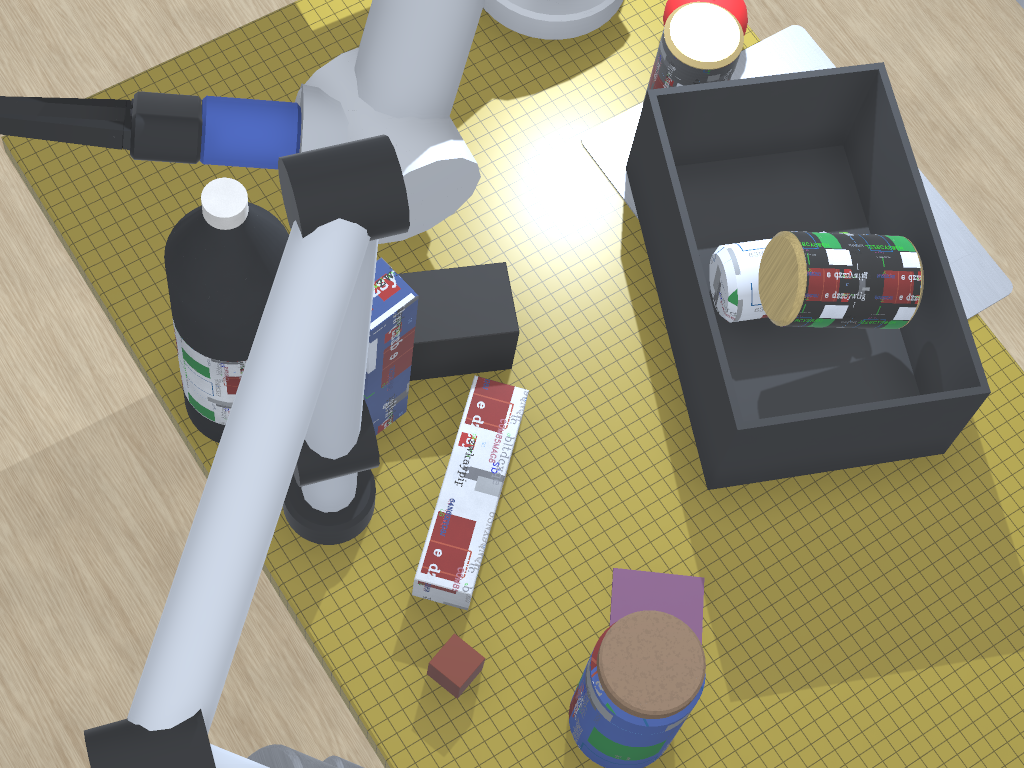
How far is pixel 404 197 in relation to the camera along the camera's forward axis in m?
1.030

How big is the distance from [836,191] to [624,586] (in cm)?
41.0

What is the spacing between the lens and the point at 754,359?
5.211 ft

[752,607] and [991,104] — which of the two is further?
[991,104]

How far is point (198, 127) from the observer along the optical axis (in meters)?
1.476

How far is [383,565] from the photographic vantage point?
148.9 centimetres

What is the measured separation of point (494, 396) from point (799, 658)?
0.310 metres

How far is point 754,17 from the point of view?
267.5cm

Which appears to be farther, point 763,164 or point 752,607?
point 763,164

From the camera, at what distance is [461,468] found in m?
1.488

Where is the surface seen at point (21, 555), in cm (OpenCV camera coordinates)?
(-57.1, 20.0, 225.5)

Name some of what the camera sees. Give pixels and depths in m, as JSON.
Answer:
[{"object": "box", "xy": [470, 493], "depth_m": 1.480}, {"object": "cube", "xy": [455, 666], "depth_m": 1.430}]

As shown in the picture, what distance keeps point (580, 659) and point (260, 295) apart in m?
0.385

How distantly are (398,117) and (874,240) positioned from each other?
382 millimetres

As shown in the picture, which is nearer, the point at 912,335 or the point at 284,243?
the point at 284,243

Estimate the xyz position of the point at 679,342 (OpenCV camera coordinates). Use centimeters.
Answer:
(13.5, -3.3, 156.1)

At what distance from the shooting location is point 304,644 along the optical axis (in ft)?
7.355

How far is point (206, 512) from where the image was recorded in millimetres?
995
